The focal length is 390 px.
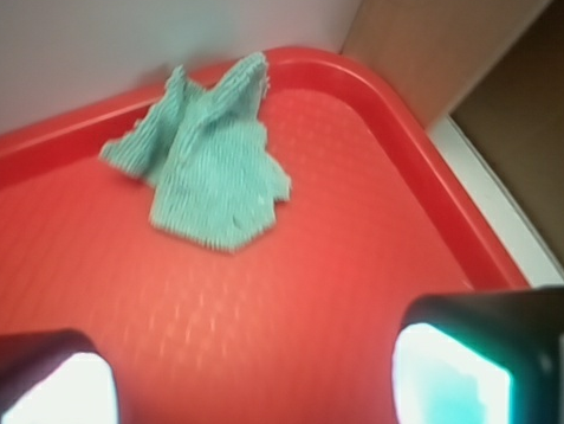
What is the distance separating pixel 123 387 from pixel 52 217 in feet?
0.28

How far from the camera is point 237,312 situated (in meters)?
0.17

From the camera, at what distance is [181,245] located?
0.587ft

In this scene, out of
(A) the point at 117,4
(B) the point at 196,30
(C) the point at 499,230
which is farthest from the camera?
(C) the point at 499,230

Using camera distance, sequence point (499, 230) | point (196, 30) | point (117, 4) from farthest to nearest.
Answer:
1. point (499, 230)
2. point (196, 30)
3. point (117, 4)

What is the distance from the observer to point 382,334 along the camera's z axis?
7.10 inches

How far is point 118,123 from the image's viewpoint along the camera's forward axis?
189mm

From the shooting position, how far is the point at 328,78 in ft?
0.73

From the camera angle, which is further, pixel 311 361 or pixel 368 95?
pixel 368 95

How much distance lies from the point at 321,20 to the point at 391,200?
0.350 ft

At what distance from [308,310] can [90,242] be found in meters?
0.10

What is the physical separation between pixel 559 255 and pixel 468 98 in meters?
0.10

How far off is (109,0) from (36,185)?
0.09m

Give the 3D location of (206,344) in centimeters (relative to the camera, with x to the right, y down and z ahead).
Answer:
(-3.2, 5.7, 16.5)

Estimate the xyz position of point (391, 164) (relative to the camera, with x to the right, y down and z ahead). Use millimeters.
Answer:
(60, -26, 217)

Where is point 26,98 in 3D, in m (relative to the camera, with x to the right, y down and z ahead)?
(-0.117, -0.052, 0.169)

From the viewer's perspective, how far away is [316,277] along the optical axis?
185 mm

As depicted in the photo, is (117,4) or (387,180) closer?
(117,4)

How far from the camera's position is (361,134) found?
0.22 m

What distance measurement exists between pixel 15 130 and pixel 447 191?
0.705 feet

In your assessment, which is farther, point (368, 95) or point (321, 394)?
point (368, 95)

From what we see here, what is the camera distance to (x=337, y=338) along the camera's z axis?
17.6 centimetres

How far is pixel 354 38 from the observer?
0.23 metres
